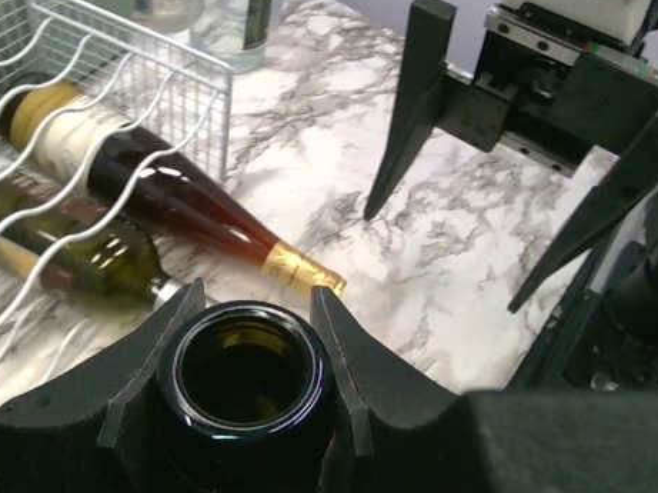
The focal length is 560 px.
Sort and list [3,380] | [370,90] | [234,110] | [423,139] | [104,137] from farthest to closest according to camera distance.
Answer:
[370,90] → [234,110] → [104,137] → [3,380] → [423,139]

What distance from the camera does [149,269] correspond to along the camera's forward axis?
0.386 meters

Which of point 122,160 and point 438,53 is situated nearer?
point 438,53

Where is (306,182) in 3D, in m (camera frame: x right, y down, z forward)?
(-0.023, -0.064, 0.556)

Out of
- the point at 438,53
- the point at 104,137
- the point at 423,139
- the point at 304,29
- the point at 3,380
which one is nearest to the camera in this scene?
the point at 438,53

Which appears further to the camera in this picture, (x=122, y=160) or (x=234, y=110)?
(x=234, y=110)

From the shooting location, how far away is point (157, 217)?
0.436m

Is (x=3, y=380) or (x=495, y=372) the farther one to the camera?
(x=495, y=372)

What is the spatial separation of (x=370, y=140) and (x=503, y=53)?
0.328 metres

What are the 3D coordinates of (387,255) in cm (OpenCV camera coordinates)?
(5.3, 0.7, 51.9)

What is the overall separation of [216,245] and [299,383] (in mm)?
365

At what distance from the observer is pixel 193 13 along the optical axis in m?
0.611

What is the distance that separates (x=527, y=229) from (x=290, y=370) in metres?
0.533

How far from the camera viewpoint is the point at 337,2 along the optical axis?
31.73 inches

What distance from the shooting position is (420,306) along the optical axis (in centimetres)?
49.0

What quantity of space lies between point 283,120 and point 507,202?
0.831ft

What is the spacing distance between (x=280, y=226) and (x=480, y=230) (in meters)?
0.199

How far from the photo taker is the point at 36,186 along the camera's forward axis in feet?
1.255

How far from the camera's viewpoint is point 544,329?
19.81 inches

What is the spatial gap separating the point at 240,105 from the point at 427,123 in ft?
1.105

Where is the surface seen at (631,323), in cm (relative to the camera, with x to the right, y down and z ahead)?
(25.4, 6.4, 49.3)

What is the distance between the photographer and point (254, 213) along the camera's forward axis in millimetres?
516

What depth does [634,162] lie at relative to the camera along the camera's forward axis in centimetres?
25.7
